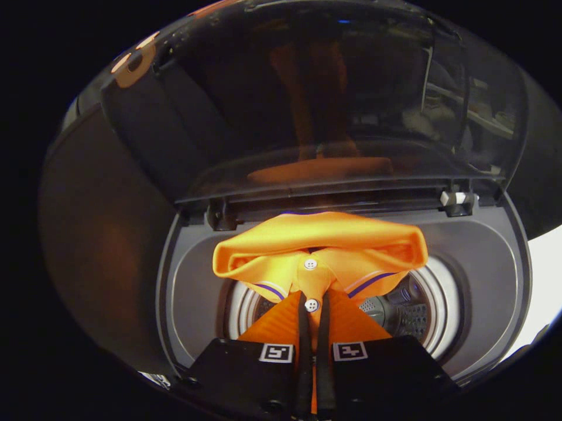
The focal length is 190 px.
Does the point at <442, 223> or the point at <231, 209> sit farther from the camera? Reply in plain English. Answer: I think the point at <231, 209>.
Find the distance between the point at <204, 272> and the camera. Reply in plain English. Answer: It's about 19.1 centimeters away.
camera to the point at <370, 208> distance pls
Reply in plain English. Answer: 15.9 centimeters or so.
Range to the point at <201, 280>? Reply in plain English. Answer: It's 18.4 centimeters away.
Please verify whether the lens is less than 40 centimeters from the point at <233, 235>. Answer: yes
